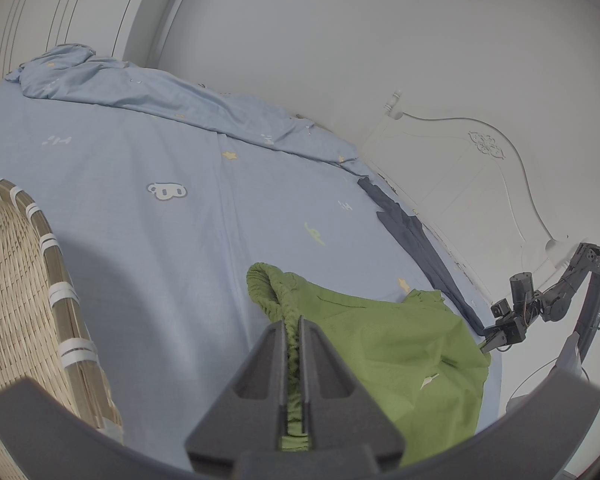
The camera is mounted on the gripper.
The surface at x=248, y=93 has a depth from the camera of 1.184 m.
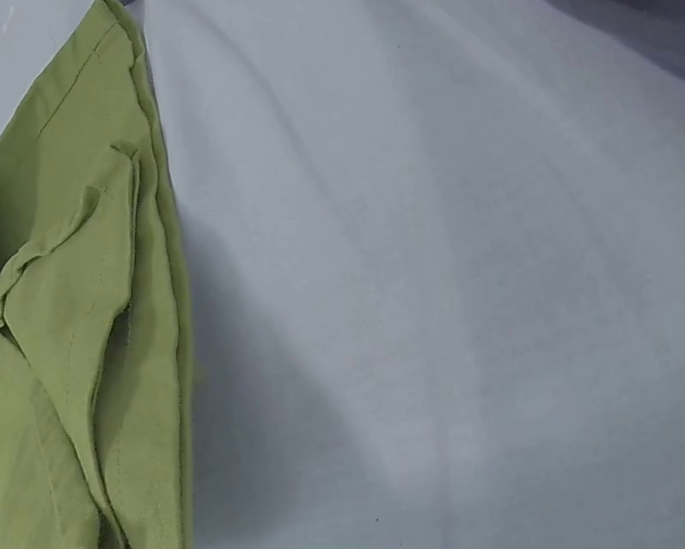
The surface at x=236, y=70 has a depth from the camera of 0.140 m.
